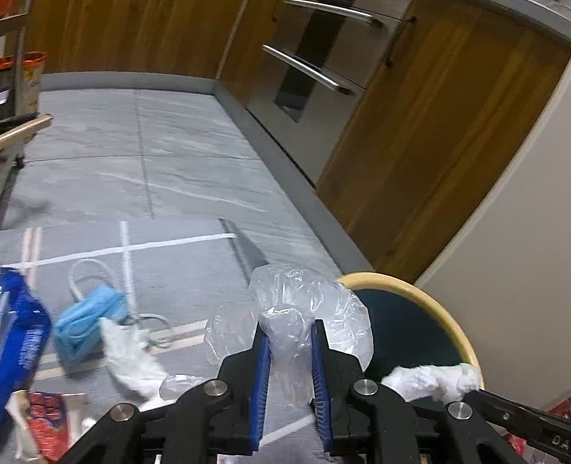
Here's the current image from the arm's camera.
<question>Would you say the grey checked tablecloth at x=177, y=271 sits under 60 cm away from the camera?
(a) Yes (b) No</question>
<answer>a</answer>
<question>Based on this photo, what's the distance between the blue face mask at x=88, y=325 and point x=354, y=193?
(a) 65 cm (b) 30 cm (c) 44 cm</question>
<answer>a</answer>
<question>Is the white tissue at x=127, y=355 nearer the camera than point x=526, y=311, or is it the reverse?
(a) point x=526, y=311 (b) the white tissue at x=127, y=355</question>
<answer>b</answer>
<question>What's the range from the camera to the blue face mask at x=88, y=325?
(a) 10 cm (b) 20 cm</question>
<answer>b</answer>
<question>Which of these two is further from the camera: point x=354, y=193, point x=226, y=159?
(a) point x=354, y=193 (b) point x=226, y=159</question>
<answer>b</answer>
